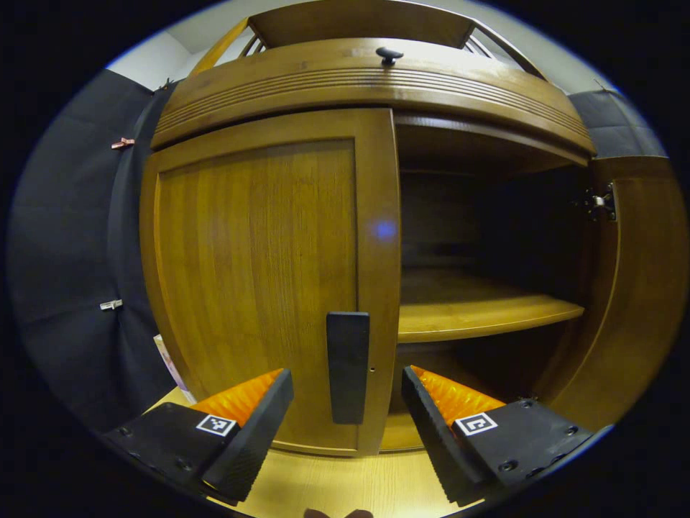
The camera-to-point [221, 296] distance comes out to 19.3 cm.
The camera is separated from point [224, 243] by 18.5 cm.
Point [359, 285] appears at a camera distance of 17.9 cm.
